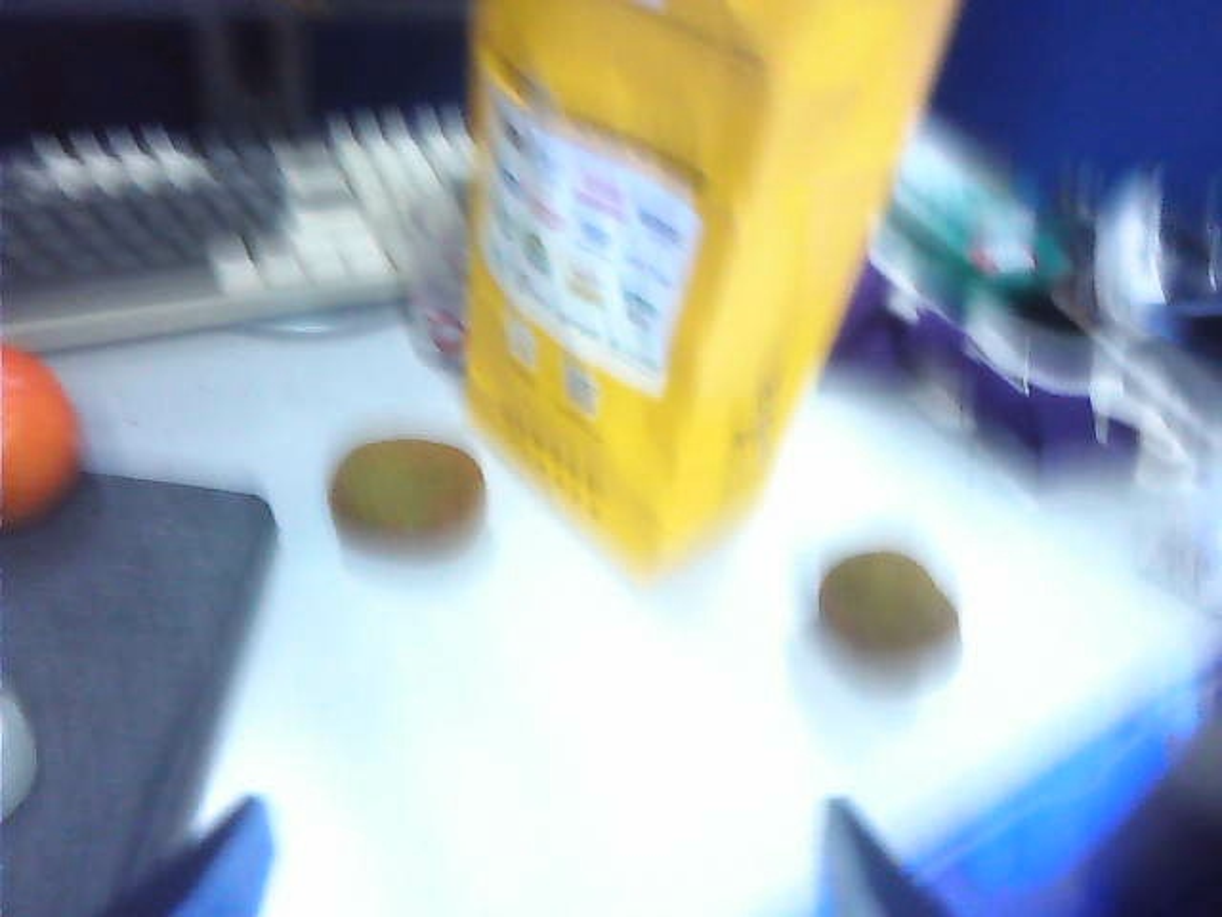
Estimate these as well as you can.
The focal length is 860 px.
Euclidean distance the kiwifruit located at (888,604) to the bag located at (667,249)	187 mm
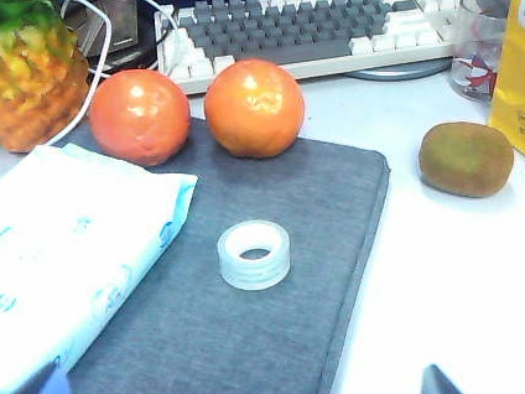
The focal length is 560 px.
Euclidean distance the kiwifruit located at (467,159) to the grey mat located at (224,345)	225 mm
